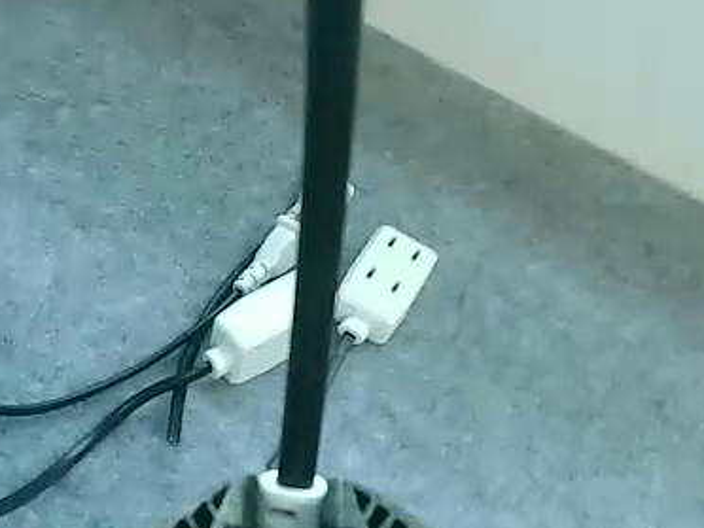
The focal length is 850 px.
Input: I want to know how far the surface at [118, 118] is from the surface at [402, 101].
Output: 138 millimetres
Input: Is the surface at [485, 360] less than 720 millimetres away from where the picture was taken? (yes/no)
Output: yes
Input: Tell me if the surface at [402, 101] is farther away than the surface at [86, 485]. (yes/no)
Output: yes
Input: Tell me if the surface at [585, 447] is beyond 800 millimetres from the camera. (yes/no)
Output: no
